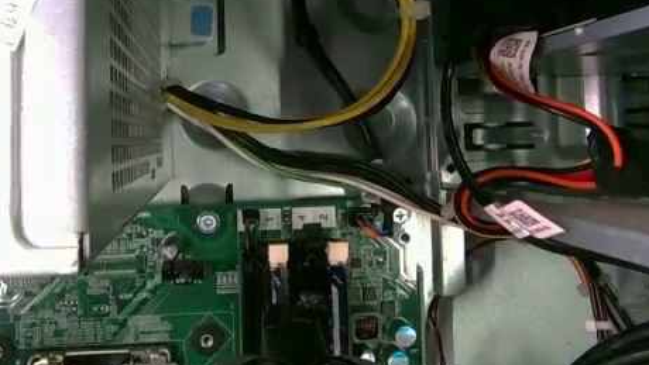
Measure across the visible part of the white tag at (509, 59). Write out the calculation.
Real size ≈ 1.2 cm
Opposite edges: (489, 59), (530, 61)
Size in pixels = √((530 − 489)² + (61 − 59)²) = 41 px
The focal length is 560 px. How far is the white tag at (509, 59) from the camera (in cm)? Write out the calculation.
Depth = focal length × real size ÷ size in pixels = 560 × 1.2 ÷ 41 = 16.4 cm
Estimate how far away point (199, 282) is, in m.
0.205
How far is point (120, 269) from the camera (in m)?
0.203
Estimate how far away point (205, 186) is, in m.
0.215
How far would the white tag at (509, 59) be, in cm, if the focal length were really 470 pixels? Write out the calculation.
Depth = focal length × real size ÷ size in pixels = 470 × 1.2 ÷ 41 = 13.8 cm
